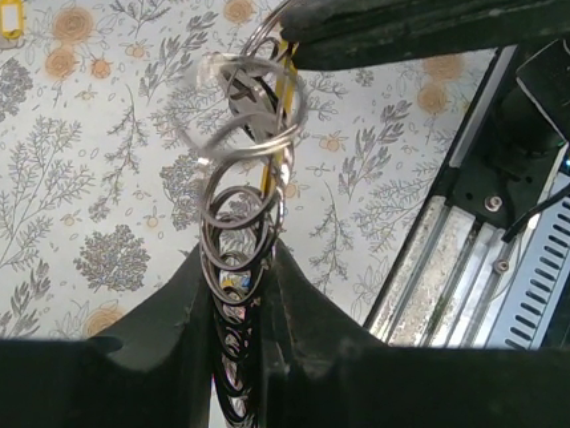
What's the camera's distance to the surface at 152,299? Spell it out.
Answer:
Ninety-five millimetres.
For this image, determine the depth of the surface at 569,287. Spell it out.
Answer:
Four hundred fifty-nine millimetres.
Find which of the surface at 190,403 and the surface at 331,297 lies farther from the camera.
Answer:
The surface at 331,297.
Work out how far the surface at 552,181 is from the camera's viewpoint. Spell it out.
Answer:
Four hundred seventy-nine millimetres.
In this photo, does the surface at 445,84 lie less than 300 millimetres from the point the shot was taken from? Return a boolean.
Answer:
False
